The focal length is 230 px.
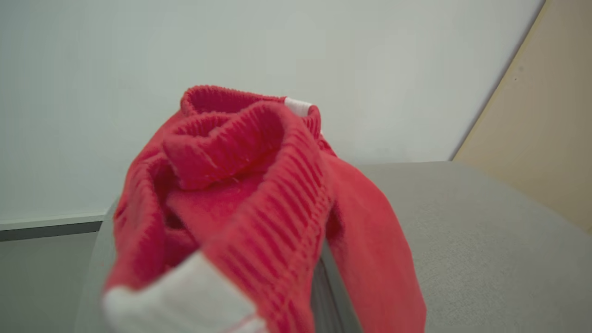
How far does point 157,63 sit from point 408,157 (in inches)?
35.76

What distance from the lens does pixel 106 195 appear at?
591mm

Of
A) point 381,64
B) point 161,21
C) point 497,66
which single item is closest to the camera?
point 161,21

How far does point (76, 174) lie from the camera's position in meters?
0.534

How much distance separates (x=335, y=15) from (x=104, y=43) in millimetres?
507

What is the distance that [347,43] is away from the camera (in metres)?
0.593

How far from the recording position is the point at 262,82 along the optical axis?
57.7 centimetres

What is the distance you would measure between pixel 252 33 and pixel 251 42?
1.8 centimetres

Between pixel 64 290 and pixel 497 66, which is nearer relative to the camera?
pixel 64 290

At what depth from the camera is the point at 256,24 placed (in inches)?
19.72

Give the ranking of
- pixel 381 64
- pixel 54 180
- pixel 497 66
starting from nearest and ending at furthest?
pixel 54 180, pixel 381 64, pixel 497 66

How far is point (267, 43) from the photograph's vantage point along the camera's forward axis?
53.1cm

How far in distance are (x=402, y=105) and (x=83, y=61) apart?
861mm

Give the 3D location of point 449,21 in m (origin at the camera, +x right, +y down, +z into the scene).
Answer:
(0.465, -0.489, 0.643)

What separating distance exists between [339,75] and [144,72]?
482 mm

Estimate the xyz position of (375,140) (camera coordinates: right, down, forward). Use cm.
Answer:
(29.6, -16.0, 81.8)

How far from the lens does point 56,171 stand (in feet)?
1.685

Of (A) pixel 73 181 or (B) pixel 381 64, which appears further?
(B) pixel 381 64

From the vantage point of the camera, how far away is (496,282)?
300 millimetres

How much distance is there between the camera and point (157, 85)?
0.498 meters

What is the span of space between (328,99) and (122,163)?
57.9 centimetres

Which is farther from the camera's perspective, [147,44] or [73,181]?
[73,181]

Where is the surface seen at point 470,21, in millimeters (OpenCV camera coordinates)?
(552, -509, 668)
